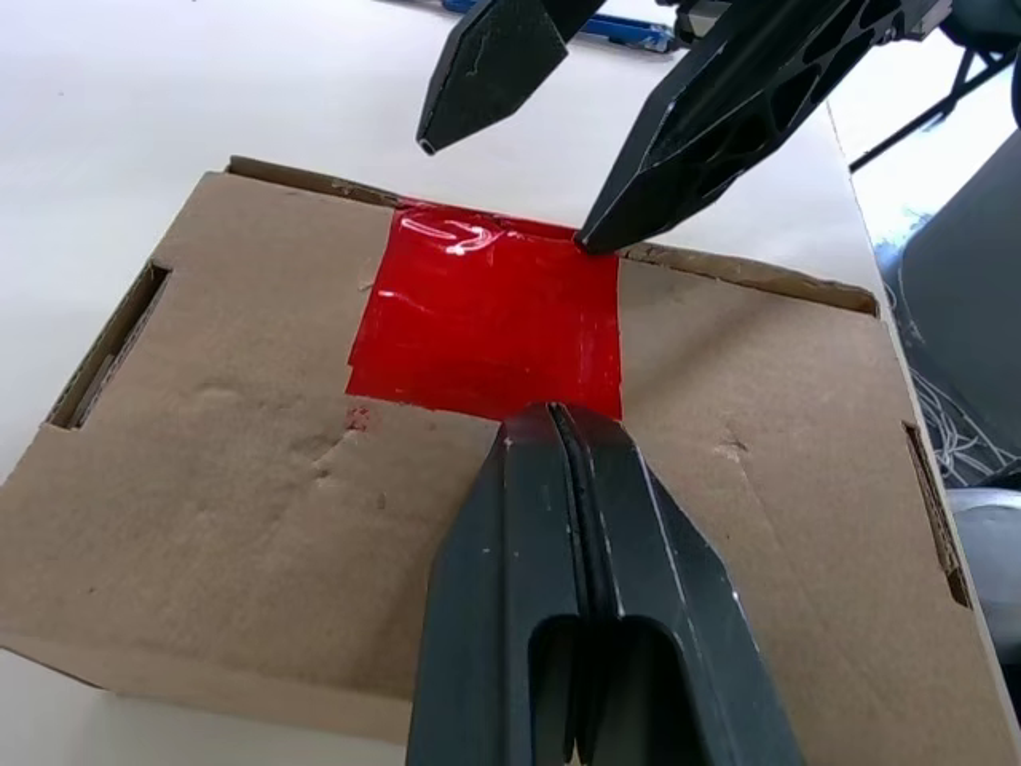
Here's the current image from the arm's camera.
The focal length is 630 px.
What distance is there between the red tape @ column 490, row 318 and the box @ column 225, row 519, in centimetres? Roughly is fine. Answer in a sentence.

The vector from the red tape @ column 490, row 318 to the box @ column 225, row 519 has a length of 6 cm.

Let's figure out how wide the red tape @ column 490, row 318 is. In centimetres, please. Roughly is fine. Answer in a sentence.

Width-wise, the red tape @ column 490, row 318 comes in at 5 cm.

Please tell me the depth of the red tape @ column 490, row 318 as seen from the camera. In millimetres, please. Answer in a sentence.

Measured from the camera, the red tape @ column 490, row 318 is 115 mm away.

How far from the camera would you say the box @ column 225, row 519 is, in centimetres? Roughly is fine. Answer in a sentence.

From where the picture was taken, the box @ column 225, row 519 is about 9 cm away.

